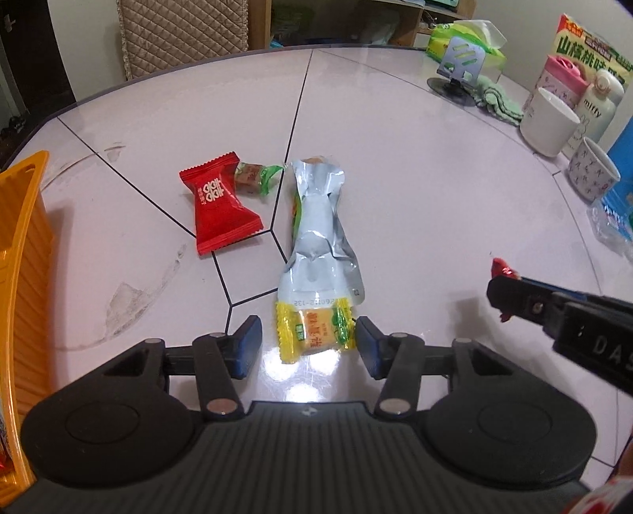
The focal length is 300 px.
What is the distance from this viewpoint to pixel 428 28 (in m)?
0.873

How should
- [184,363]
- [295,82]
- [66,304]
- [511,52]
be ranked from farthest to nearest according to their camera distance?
[511,52], [295,82], [66,304], [184,363]

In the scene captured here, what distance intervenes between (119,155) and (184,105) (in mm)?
103

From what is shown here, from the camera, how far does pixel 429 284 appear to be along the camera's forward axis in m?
0.202

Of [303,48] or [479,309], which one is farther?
[303,48]

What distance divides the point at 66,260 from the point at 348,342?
0.228 m

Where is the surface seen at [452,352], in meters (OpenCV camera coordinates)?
(0.048, 0.034, 0.086)

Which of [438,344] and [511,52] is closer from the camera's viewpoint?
[438,344]

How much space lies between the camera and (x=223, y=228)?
193mm

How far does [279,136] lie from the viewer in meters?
0.274

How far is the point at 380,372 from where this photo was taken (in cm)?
10.3

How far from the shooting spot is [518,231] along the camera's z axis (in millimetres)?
241

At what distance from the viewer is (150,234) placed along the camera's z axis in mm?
203

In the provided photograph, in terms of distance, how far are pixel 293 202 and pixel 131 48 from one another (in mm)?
932

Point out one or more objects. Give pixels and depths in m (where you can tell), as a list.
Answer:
- red packet [220,210]: 0.190 m
- yellow wrapped candy [313,336]: 0.162 m
- long silver snack packet [321,237]: 0.187 m
- small green-wrapped candy [255,178]: 0.218 m
- orange tray [24,257]

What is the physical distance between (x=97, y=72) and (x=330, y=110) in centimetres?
118.8

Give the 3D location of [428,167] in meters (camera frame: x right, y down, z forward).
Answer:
(0.120, -0.083, 0.271)

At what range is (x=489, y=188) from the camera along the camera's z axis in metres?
0.268
